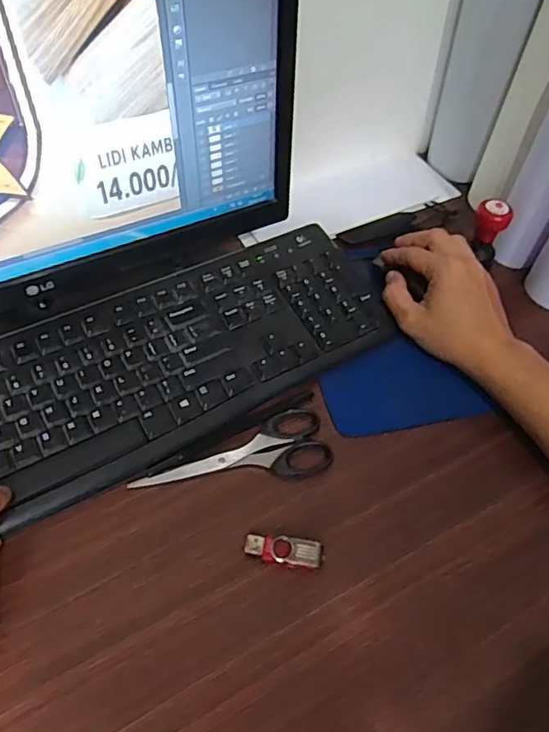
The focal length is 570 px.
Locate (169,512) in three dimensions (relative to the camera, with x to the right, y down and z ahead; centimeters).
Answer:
(-7.6, 10.6, 42.1)

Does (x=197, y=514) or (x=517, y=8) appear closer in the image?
(x=197, y=514)

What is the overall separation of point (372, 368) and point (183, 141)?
24.4 centimetres

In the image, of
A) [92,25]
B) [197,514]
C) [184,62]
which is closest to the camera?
[92,25]

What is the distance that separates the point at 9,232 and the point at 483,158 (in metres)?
0.51

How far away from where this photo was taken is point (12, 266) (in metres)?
0.41

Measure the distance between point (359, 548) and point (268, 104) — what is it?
1.093 ft

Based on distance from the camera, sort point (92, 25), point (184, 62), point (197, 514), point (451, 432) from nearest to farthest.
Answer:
1. point (92, 25)
2. point (184, 62)
3. point (197, 514)
4. point (451, 432)

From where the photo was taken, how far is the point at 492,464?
0.46 metres

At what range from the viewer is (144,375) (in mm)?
460

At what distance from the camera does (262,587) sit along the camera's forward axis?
38.9 cm

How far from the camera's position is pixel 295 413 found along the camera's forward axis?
0.47 metres

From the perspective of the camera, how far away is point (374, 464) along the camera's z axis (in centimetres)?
45.3

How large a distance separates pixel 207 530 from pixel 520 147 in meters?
0.47

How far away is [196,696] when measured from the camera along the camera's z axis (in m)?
0.35

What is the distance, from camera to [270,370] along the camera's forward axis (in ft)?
1.57

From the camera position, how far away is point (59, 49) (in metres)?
0.33

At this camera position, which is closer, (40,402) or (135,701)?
(135,701)

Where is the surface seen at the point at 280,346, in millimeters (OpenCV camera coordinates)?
(5, -17, 490)

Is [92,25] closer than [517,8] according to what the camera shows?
Yes

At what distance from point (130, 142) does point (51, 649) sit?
0.33 metres

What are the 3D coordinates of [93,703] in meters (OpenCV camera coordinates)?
(-0.106, 0.198, 0.346)

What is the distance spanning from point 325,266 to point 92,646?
1.185 ft
